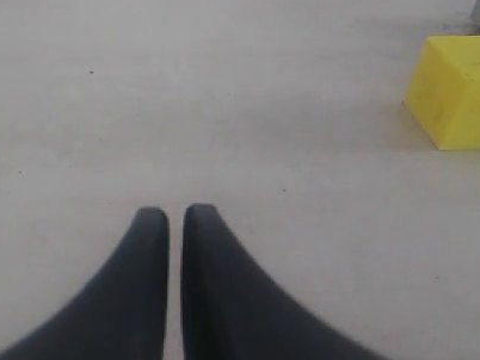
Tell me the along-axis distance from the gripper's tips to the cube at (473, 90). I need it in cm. 27.2 cm
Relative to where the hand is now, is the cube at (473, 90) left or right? right
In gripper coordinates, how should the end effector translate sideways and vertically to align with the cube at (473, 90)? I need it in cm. right 19.4 cm, then down 5.1 cm
